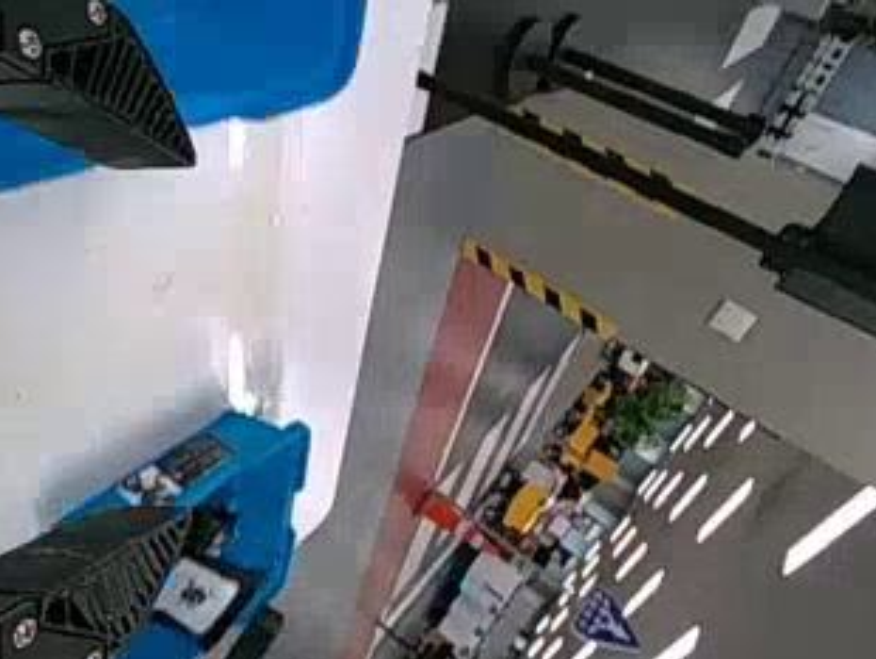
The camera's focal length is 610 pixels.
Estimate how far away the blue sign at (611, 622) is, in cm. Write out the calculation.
Physical size ≈ 37.4 cm
Edges: (582, 608), (633, 633)
Size in the image = √((633 − 582)² + (633 − 608)²) = 57 px
Distance from the camera = focal length × physical size / size in the image = 610 × 37.4 / 57 = 400.2 cm
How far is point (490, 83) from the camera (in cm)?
228.9
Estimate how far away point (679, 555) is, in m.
6.883
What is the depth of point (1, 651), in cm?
12.0
